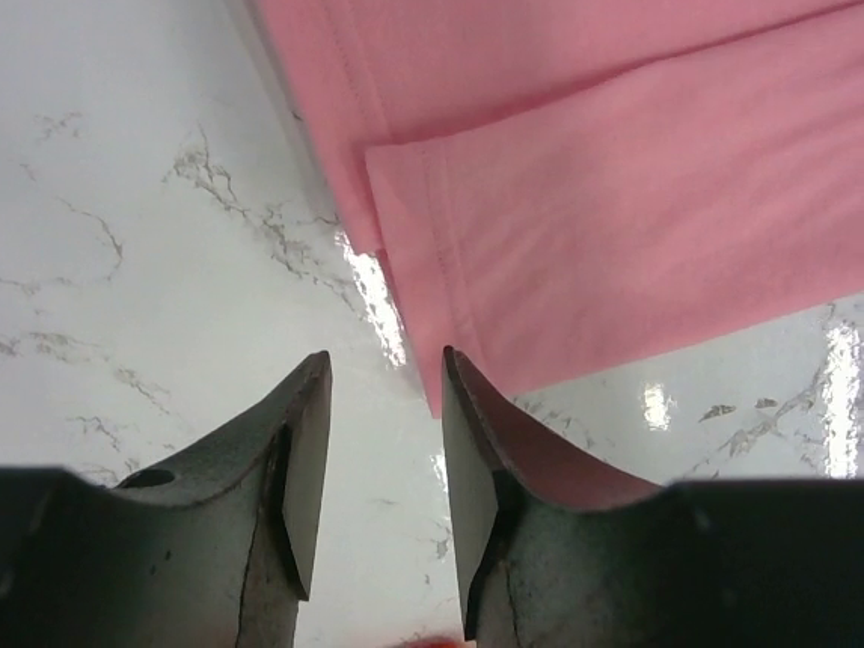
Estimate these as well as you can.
fingers to the pink cloth at x=671, y=207 forward along the approach axis: 66 mm
L/R of the pink cloth at x=671, y=207 w.r.t. gripper: right
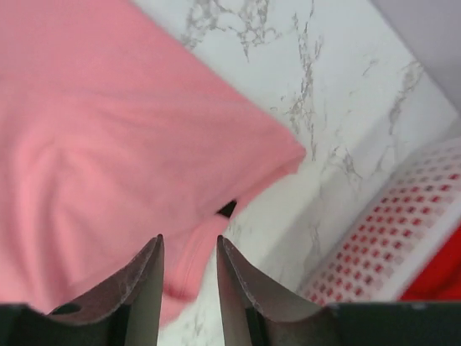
fingers to the pink cloth at x=84, y=138 forward along the approach axis: 108 mm
L/R of the pink cloth at x=84, y=138 w.r.t. gripper: left
